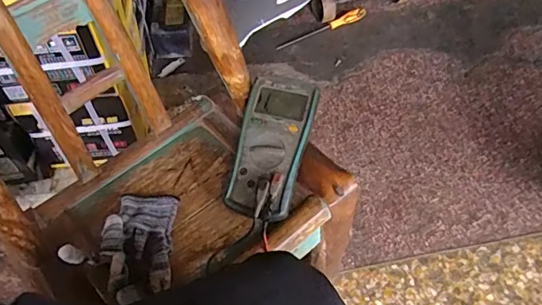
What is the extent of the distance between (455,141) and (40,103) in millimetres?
842

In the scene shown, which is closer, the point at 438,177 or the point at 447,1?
the point at 438,177

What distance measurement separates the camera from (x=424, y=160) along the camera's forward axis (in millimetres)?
1038

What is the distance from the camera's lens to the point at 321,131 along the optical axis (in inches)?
42.34

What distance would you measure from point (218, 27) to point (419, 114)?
66.8 centimetres

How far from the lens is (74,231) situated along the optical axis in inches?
23.90

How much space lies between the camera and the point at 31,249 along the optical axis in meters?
0.539

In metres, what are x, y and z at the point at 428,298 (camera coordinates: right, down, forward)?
(0.280, 0.261, 0.873)

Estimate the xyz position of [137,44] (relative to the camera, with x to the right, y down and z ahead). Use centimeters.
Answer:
(-28.9, -23.4, 105.7)

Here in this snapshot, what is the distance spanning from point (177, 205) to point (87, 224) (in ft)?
0.374

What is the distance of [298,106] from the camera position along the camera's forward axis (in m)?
0.627

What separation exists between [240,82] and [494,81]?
79.3 cm

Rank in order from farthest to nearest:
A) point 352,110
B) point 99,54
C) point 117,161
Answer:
1. point 352,110
2. point 99,54
3. point 117,161

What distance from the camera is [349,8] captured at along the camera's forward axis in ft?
4.270

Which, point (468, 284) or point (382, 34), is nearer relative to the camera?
point (468, 284)

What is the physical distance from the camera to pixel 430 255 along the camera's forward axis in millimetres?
916

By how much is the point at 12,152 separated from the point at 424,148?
830 mm

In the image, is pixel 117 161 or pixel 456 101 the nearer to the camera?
pixel 117 161

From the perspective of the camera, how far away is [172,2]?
117.3cm

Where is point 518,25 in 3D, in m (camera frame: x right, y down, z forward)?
(0.655, -0.337, 1.292)

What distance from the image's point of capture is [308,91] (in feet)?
2.049

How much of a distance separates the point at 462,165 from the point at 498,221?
13.8cm

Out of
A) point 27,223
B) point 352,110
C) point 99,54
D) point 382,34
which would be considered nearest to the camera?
point 27,223
